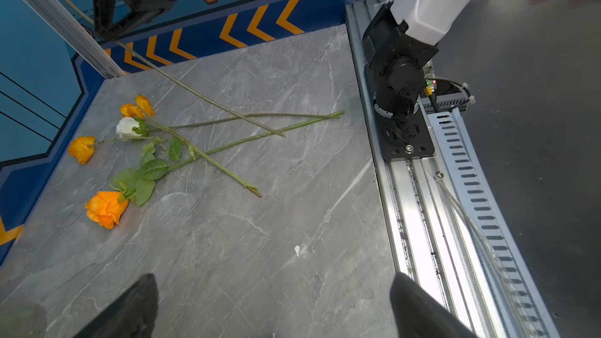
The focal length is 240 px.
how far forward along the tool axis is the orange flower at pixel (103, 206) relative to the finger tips Close to 27.3 cm.
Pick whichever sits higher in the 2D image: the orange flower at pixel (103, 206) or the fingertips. The orange flower at pixel (103, 206) is higher in the 2D image.
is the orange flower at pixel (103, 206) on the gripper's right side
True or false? false
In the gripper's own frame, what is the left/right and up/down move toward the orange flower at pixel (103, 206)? Move the gripper 29.2 cm left and 18.2 cm down.
